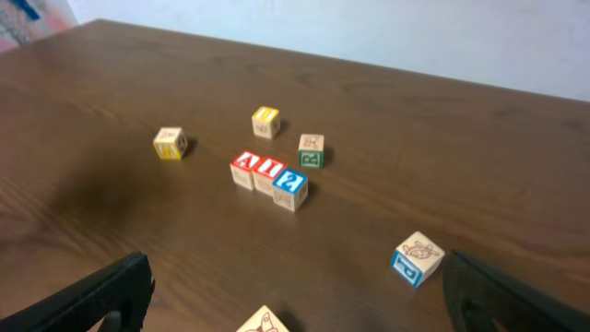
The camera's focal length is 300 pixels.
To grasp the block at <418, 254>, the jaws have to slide right.
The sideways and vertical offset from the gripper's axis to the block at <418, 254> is 4.2 inches right and 4.1 inches down.
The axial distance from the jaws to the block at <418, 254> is 5.1 inches.
